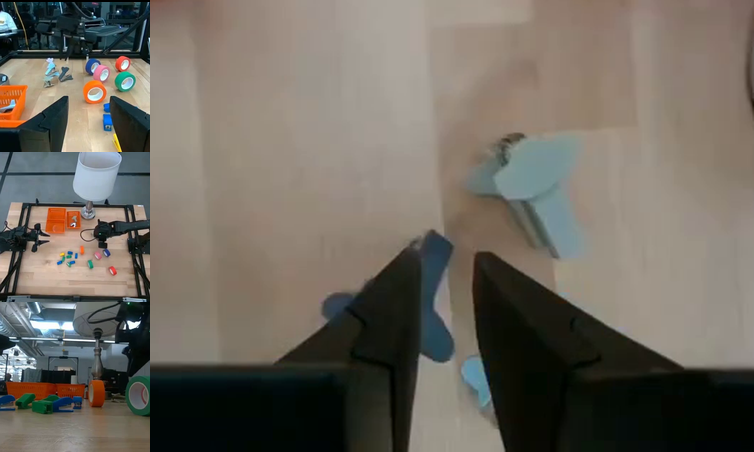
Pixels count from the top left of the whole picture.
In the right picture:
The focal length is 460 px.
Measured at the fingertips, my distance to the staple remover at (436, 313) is 90 mm.
